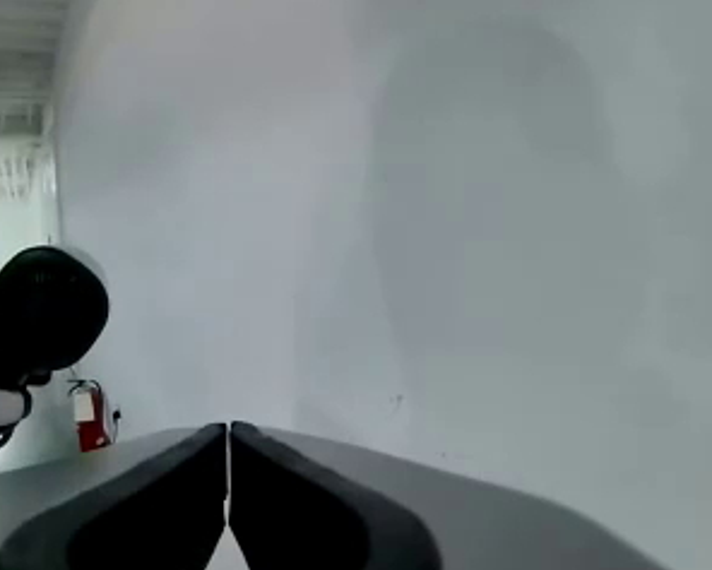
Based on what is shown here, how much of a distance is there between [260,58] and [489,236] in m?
0.354

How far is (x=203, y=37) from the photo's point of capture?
48.0 cm

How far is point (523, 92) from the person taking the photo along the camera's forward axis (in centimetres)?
24.4

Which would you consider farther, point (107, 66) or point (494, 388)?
point (107, 66)

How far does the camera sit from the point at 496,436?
0.297 meters

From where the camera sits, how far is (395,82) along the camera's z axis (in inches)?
11.95

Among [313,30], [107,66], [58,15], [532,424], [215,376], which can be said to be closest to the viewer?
[532,424]

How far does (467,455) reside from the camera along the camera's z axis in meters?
0.315

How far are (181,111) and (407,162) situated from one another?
485 mm

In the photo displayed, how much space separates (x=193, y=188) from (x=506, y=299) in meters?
0.519

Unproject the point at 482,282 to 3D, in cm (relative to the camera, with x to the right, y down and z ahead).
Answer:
(9.8, -0.1, 29.3)

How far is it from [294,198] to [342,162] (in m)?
0.083

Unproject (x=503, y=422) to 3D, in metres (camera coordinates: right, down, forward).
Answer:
(0.120, 0.107, 0.292)

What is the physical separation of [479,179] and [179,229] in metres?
0.558

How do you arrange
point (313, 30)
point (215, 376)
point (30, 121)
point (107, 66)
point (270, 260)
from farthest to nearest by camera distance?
1. point (30, 121)
2. point (107, 66)
3. point (215, 376)
4. point (270, 260)
5. point (313, 30)

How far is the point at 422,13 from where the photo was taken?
271mm

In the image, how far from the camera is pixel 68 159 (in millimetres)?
1471

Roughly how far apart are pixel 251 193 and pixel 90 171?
1163 millimetres

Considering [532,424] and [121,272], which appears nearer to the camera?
[532,424]

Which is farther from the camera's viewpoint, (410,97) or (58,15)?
(58,15)

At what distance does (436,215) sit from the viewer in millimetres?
308

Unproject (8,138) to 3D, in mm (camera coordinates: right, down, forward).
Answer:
(-3441, -1479, 2361)

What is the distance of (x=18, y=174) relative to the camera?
117.51 inches
